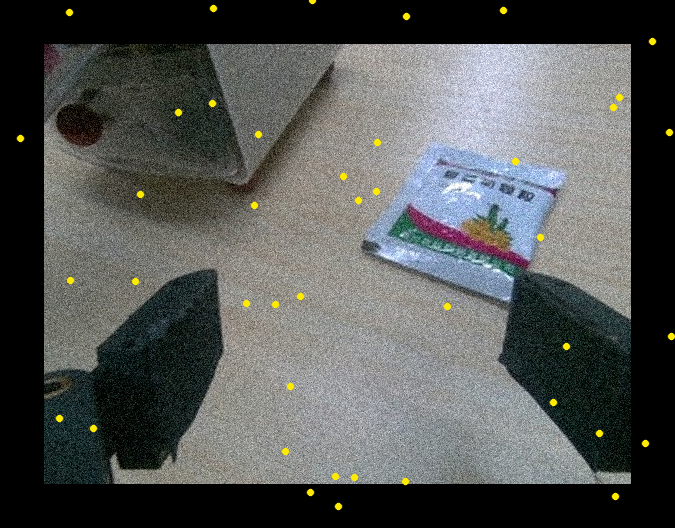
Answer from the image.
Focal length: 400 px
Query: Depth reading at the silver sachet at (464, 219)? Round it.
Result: 18 cm
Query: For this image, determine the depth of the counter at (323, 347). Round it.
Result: 16 cm
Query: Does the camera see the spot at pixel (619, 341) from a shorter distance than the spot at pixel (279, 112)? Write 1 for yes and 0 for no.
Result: 1
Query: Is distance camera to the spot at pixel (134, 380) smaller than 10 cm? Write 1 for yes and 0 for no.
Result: 1
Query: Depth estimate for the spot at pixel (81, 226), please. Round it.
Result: 21 cm
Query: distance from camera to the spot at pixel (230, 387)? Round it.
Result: 15 cm
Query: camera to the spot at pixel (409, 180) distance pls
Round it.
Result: 21 cm
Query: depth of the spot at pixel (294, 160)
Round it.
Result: 23 cm
